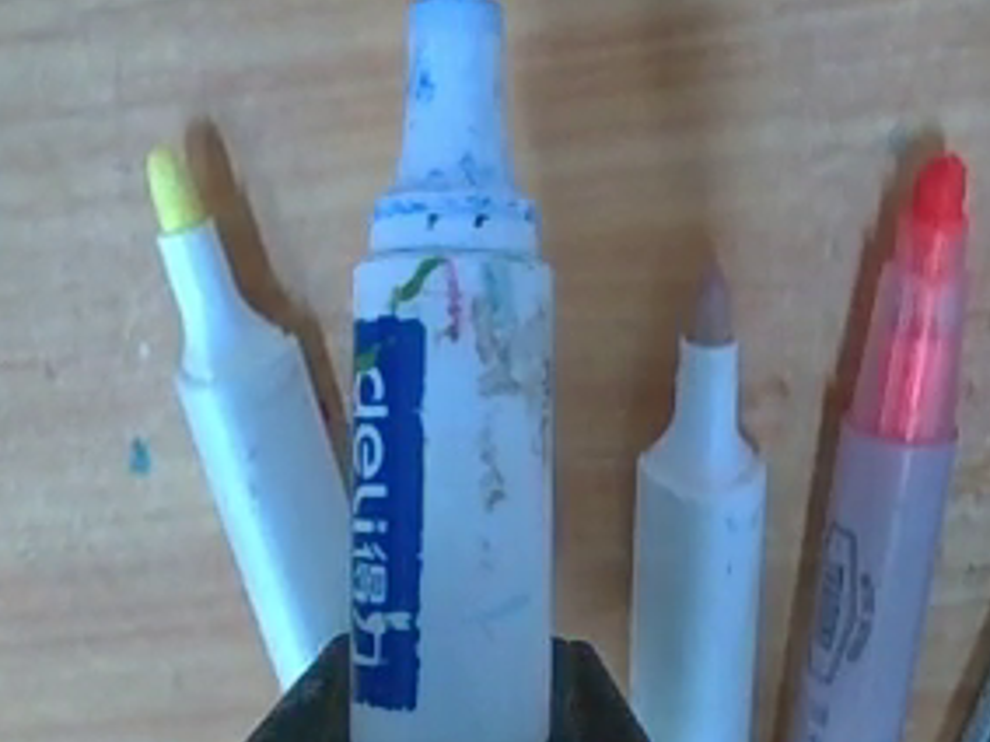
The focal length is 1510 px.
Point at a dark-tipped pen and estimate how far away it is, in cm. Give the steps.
Position in the image: (449, 425)
Edge pixels: (347, 618), (549, 620)
Size in pixels = sqrt((549 - 347)**2 + (620 - 618)**2) = 202 px
Real size ~ 1.5 cm
Depth = focal length * real size / size in pixels = 1510 * 1.5 / 202 = 11.2 cm
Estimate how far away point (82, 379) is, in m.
0.15
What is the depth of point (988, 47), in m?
0.13
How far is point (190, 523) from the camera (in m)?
0.16
